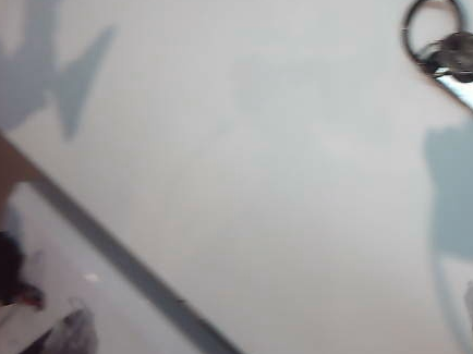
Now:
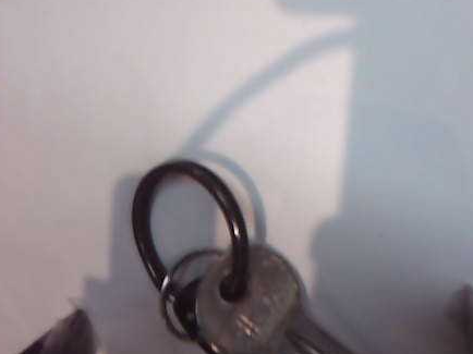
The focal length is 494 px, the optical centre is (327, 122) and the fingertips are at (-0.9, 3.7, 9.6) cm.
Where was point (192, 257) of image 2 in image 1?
[433, 44]
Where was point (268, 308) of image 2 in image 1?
[470, 54]
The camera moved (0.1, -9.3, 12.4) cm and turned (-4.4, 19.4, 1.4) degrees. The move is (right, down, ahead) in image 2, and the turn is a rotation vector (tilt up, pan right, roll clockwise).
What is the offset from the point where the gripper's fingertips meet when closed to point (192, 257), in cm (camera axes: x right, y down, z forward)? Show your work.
Same point in image 1: (433, 44)
Lens distortion: small
With the camera's turn undone = (433, 44) rotated by (4.4, -19.4, -1.4) degrees = (262, 5)
Parallax in y = 5 - 257 = -252 px
Pixels from centre = 5 - 122 = -117 px
Depth = (focal length * move down - pixels from centre * move ahead) / parallax = (494 * (-9.3) - (-117) * 12.4) / (-252) = (-4594.2 - (-1450.8)) / (-252) = -3143.4 / (-252) = 12.5 cm
Right of the camera = (x - centre x) * depth / focal length = (192 - 327) * 12.5 / 494 = -3.4 cm
Down from the camera = (y - centre y) * depth / focal length = (257 - 122) * 12.5 / 494 = 3.4 cm
Offset = (right, down, depth) - fingertips = (-3.4, 3.4, 12.5) - (-0.9, 3.7, 9.6) = (-2.5, -0.3, 2.9) cm
Between the fingers? no
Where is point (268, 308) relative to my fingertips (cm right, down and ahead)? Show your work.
Same point in image 1: (470, 54)
Lens distortion: small
With the camera's turn undone = (470, 54) rotated by (4.4, -19.4, -1.4) degrees = (297, 16)
Parallax in y = 16 - 308 = -292 px
Pixels from centre = 16 - 122 = -106 px
Depth = (focal length * move down - pixels from centre * move ahead) / parallax = (494 * (-9.3) - (-106) * 12.4) / (-292) = (-4594.2 - (-1314.4)) / (-292) = -3279.8 / (-292) = 11.2 cm
Right of the camera = (x - centre x) * depth / focal length = (268 - 327) * 11.2 / 494 = -1.3 cm
Down from the camera = (y - centre y) * depth / focal length = (308 - 122) * 11.2 / 494 = 4.2 cm
Offset = (right, down, depth) - fingertips = (-1.3, 4.2, 11.2) - (-0.9, 3.7, 9.6) = (-0.4, 0.5, 1.6) cm
Between the fingers? maybe
